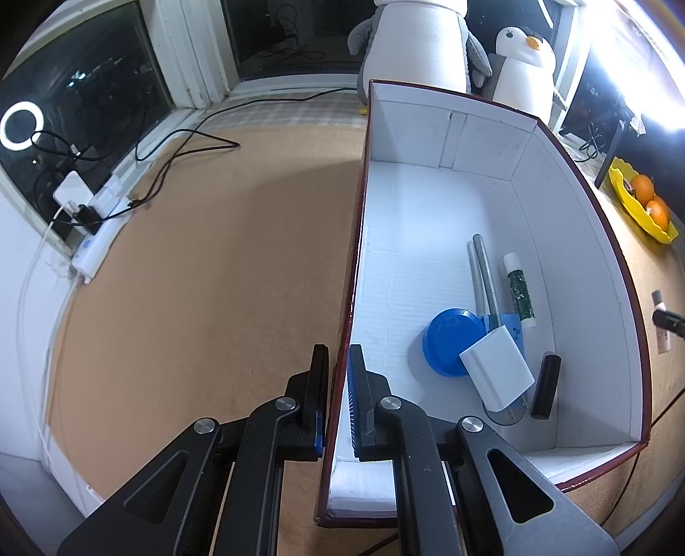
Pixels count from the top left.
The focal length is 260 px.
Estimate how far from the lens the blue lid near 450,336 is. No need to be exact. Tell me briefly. About 17 cm.
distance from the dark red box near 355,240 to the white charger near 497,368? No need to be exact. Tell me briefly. The distance is about 12 cm.
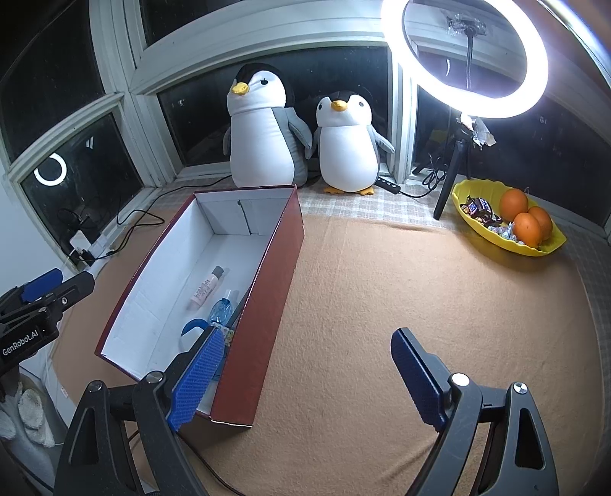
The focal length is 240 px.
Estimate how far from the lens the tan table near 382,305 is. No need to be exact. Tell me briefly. About 30 cm.
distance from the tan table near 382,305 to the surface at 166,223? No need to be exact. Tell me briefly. The distance is about 52 cm.
